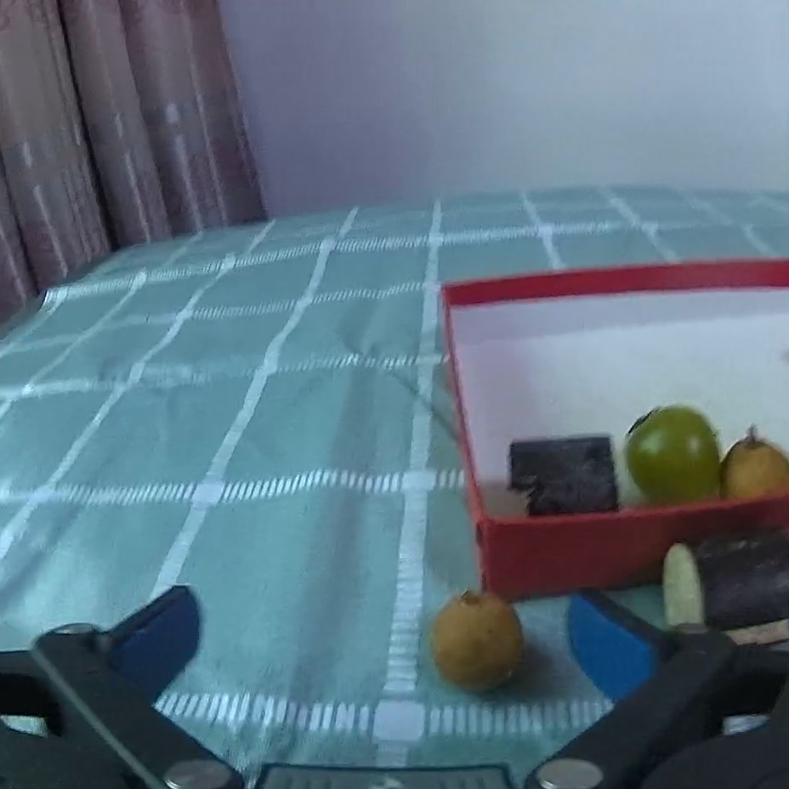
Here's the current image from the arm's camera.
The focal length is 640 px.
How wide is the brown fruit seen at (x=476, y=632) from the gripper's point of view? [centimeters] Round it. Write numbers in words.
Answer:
two centimetres
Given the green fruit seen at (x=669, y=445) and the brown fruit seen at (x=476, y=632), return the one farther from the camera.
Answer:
the green fruit
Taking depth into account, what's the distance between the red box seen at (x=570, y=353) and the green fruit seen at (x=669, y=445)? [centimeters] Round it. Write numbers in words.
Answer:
twelve centimetres
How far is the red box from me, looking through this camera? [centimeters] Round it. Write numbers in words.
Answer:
thirty centimetres
